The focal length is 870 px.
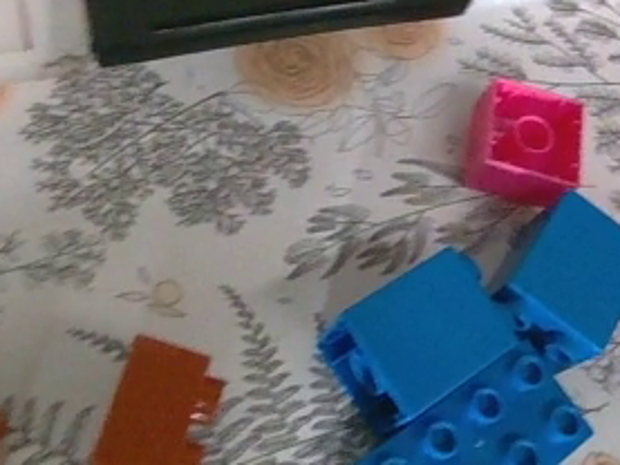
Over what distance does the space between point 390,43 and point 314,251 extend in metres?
0.08

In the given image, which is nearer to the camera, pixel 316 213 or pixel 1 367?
pixel 1 367

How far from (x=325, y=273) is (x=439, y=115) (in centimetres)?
7.1

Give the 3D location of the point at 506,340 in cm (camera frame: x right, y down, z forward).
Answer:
(5.2, 2.8, 23.4)

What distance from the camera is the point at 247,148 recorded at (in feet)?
0.90

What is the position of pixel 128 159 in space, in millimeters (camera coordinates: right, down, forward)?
(-55, -22, 264)

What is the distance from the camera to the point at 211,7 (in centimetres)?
24.6

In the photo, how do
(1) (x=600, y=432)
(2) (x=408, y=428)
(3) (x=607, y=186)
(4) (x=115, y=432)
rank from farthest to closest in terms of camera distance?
(3) (x=607, y=186) > (1) (x=600, y=432) > (2) (x=408, y=428) > (4) (x=115, y=432)

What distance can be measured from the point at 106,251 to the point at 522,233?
0.416 feet

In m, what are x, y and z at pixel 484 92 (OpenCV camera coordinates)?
(0.057, -0.045, 0.278)

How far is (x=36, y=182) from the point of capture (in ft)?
0.84

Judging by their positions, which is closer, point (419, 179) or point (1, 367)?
point (1, 367)

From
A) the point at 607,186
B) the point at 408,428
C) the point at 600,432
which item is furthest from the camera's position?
the point at 607,186

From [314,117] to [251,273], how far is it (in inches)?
2.25

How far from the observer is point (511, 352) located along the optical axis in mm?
244

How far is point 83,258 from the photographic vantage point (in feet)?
0.82

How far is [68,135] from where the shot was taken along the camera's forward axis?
0.26 m

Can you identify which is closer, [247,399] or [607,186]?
[247,399]

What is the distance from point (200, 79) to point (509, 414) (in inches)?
5.43

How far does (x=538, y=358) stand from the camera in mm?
246

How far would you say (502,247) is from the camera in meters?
0.28

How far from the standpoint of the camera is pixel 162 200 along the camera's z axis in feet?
0.86

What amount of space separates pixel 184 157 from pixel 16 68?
2.25 inches
